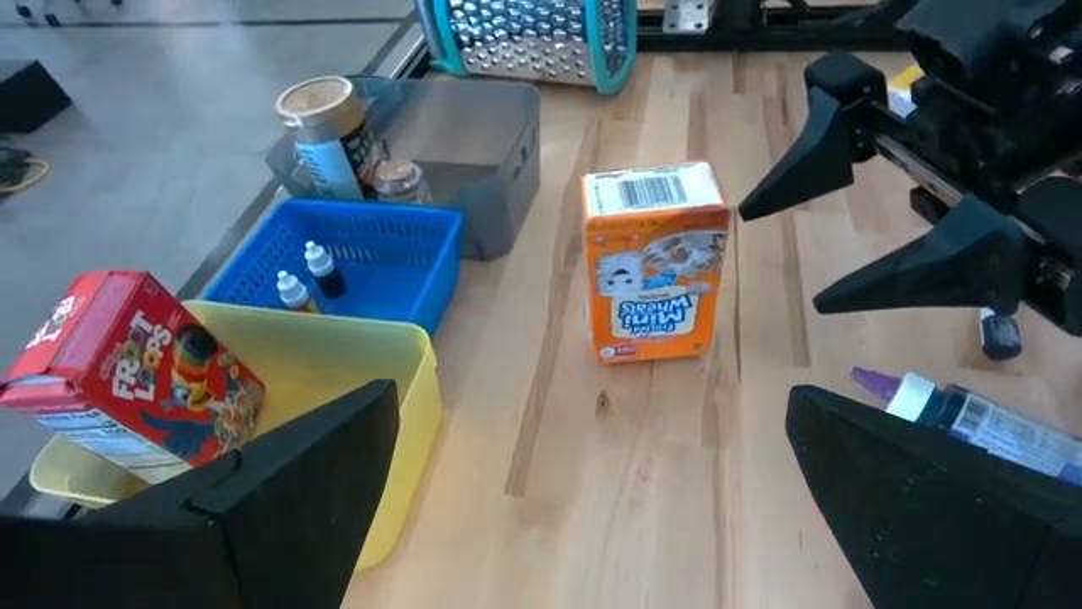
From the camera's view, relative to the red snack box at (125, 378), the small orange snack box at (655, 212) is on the right.
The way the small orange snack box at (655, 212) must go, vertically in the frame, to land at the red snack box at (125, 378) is down.
